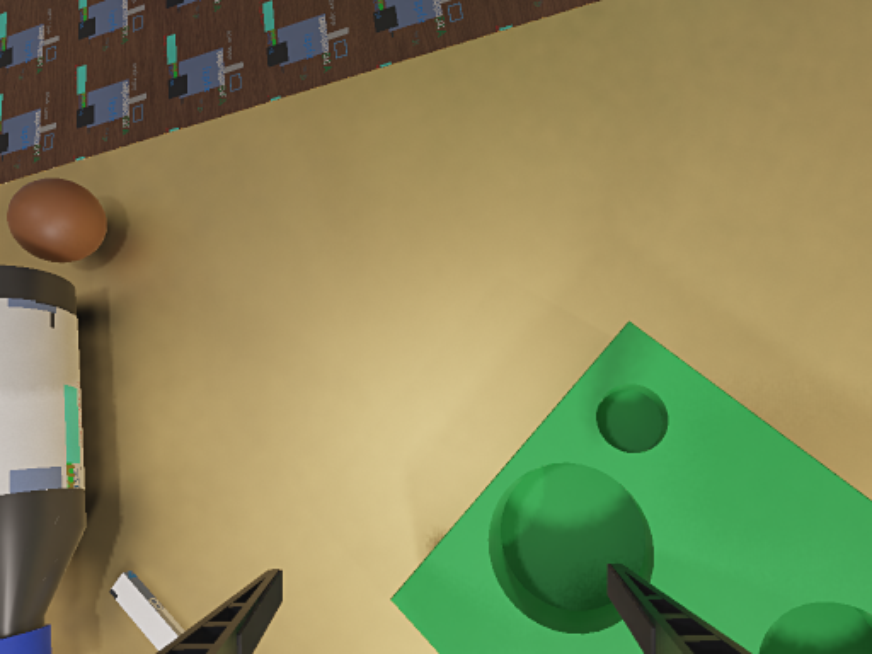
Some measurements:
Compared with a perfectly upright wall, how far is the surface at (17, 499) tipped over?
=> Roughly 32°
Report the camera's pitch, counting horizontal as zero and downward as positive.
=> Roughly 71°
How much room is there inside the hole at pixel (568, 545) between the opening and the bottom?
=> Roughly 2.7cm
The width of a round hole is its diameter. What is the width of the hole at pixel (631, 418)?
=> Roughly 2.1cm
